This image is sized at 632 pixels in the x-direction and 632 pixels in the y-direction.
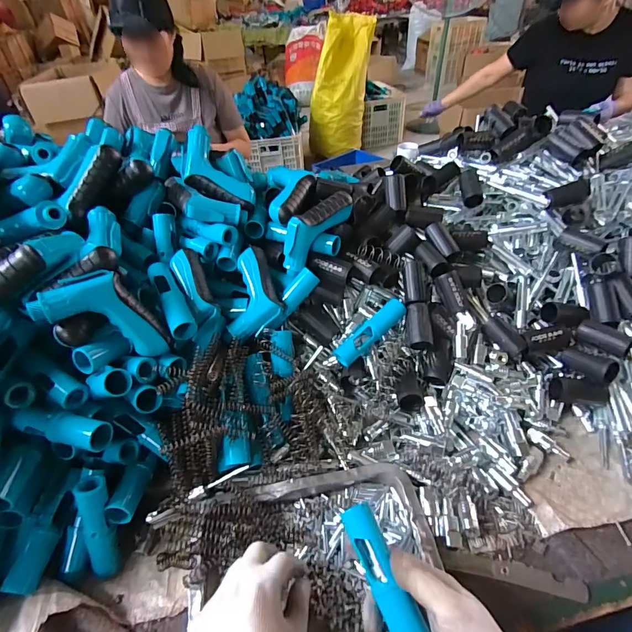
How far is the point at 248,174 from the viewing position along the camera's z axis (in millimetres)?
596

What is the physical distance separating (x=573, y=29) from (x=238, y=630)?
1825 mm

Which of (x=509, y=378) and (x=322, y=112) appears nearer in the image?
(x=509, y=378)

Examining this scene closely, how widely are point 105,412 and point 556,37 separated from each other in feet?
5.905

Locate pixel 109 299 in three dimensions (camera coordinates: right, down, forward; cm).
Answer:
(-22.4, -1.8, 41.1)

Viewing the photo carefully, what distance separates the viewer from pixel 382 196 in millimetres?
654

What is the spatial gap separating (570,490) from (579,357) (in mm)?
176

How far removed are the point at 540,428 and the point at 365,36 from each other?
2.483 metres

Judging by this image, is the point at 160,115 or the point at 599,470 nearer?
the point at 599,470

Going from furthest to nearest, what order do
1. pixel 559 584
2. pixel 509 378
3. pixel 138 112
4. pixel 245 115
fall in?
pixel 245 115 → pixel 138 112 → pixel 509 378 → pixel 559 584

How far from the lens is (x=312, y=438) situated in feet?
1.577

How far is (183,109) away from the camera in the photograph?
1.271 metres

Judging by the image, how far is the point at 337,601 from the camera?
391 millimetres

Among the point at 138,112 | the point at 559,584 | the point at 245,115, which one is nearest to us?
the point at 559,584

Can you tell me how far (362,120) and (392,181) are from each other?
2.241 meters

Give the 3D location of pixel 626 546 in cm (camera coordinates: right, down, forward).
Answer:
(33.8, 25.1, 41.3)

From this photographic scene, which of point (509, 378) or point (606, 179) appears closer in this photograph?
point (509, 378)

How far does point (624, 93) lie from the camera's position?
1427mm

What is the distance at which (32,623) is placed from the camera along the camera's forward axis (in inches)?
14.64

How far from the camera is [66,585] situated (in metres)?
0.404

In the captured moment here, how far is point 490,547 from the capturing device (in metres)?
0.423

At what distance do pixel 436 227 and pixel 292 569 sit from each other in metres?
0.504

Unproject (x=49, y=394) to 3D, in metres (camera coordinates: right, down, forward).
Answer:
(-0.285, 0.084, 0.406)
